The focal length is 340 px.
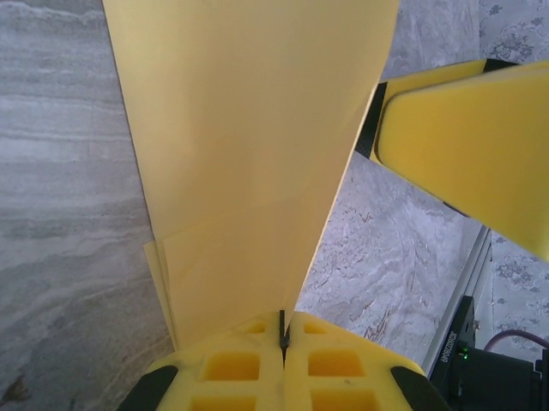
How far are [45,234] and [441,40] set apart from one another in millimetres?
328

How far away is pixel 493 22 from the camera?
0.464m

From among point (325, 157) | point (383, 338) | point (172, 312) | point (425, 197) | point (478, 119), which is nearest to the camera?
point (478, 119)

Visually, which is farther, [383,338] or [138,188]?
[383,338]

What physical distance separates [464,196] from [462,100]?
0.060ft

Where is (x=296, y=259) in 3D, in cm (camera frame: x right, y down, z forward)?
(0.6, 1.7, 10.7)

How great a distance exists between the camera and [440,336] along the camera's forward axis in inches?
12.25

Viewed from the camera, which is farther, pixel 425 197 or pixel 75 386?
pixel 425 197

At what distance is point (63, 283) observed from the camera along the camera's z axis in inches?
2.64

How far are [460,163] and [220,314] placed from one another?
73mm

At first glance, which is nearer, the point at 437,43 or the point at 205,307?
the point at 205,307

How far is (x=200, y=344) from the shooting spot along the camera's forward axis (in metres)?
0.071

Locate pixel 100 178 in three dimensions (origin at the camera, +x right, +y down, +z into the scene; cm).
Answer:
(-3.8, -0.6, 7.2)

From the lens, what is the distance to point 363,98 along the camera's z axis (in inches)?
4.48

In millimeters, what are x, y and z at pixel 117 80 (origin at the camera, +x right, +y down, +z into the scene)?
(-36, -28, 74)

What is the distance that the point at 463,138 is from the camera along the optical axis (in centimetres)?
6.4

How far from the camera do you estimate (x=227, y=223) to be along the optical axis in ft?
0.323

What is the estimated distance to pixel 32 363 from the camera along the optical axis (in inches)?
2.49

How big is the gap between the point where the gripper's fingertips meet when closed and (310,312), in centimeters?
4.7

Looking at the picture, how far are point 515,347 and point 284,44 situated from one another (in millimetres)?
666

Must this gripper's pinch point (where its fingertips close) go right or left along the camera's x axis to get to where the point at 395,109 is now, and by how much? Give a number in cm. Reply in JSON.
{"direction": "right", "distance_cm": 2.4}

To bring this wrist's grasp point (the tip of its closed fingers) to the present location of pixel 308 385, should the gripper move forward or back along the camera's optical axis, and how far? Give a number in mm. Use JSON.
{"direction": "back", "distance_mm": 37}

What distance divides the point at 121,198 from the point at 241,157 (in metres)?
0.036

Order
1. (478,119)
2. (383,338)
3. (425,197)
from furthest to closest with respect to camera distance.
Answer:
(425,197) > (383,338) > (478,119)

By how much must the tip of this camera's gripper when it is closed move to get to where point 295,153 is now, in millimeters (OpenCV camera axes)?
(4, -52, 14)

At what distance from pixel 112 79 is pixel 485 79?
0.077 m

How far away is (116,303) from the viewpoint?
0.075 meters
